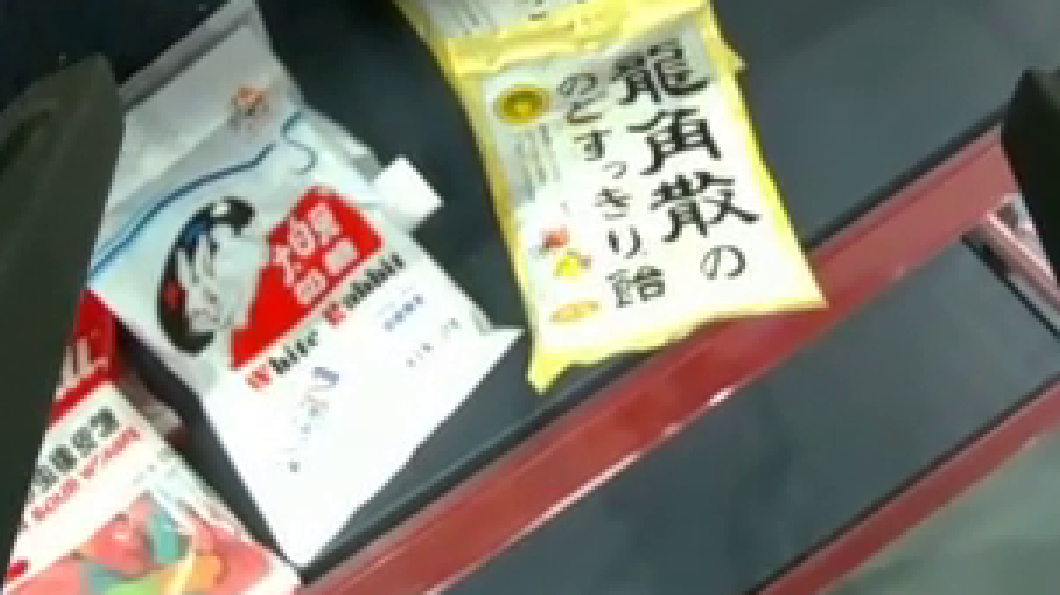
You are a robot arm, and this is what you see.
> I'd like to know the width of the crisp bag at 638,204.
about 0.123 m
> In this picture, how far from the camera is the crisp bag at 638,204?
about 0.527 m
